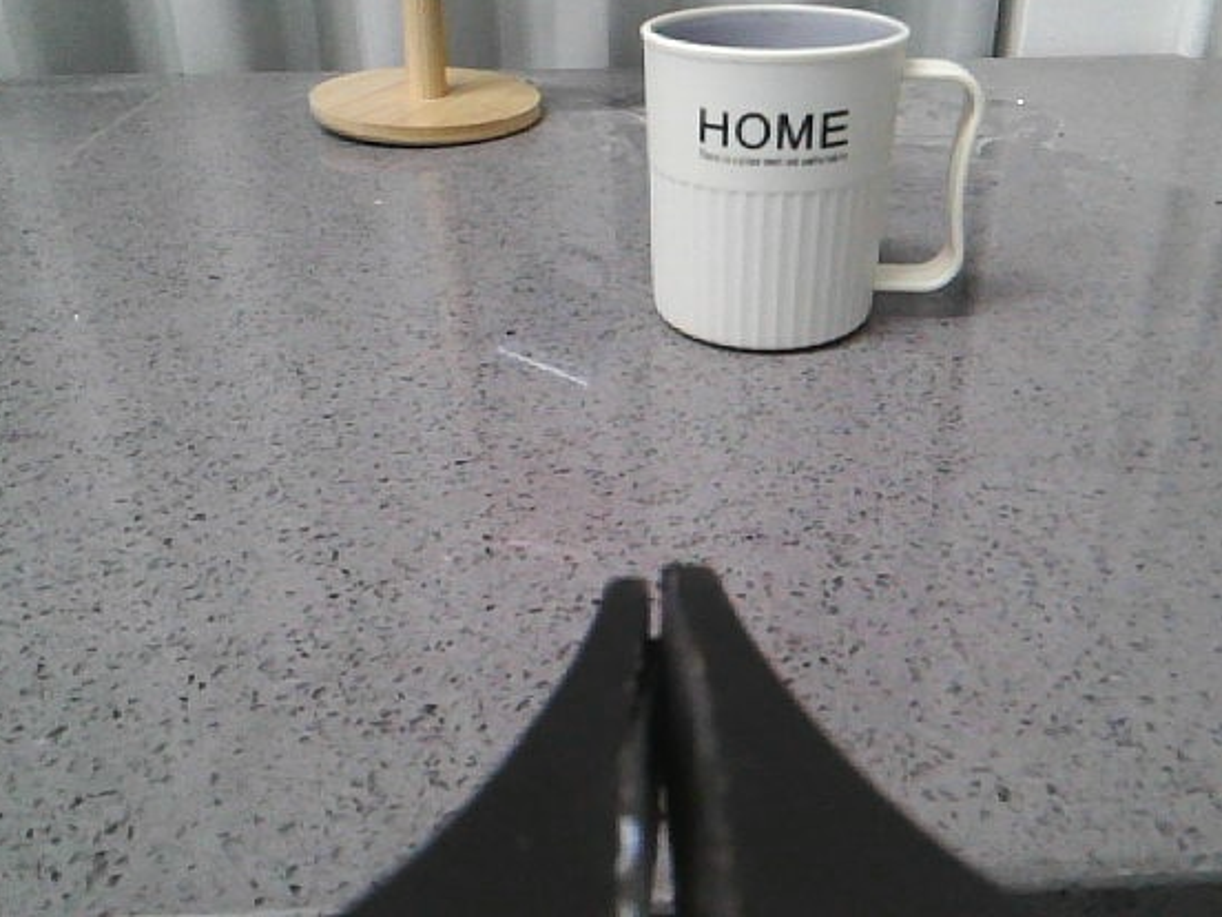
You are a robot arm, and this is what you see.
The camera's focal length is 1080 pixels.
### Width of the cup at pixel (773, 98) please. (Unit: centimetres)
9.9

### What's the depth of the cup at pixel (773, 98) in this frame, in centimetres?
29.8

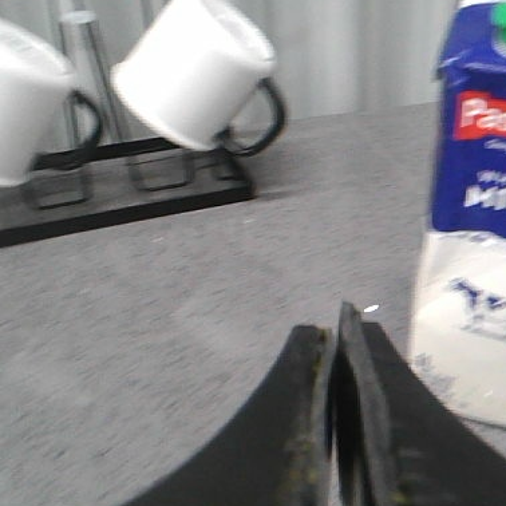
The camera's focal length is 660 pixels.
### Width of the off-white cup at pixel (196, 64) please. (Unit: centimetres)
8.3

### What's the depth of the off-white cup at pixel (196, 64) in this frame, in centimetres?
45.1

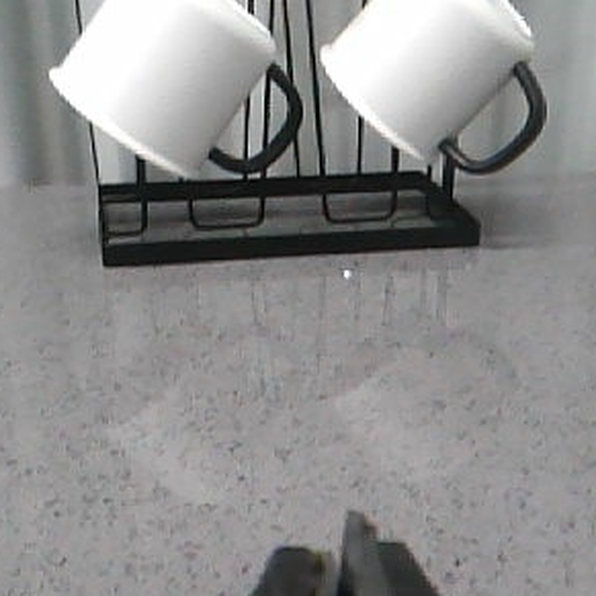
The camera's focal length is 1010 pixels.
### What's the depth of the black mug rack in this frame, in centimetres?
65.7

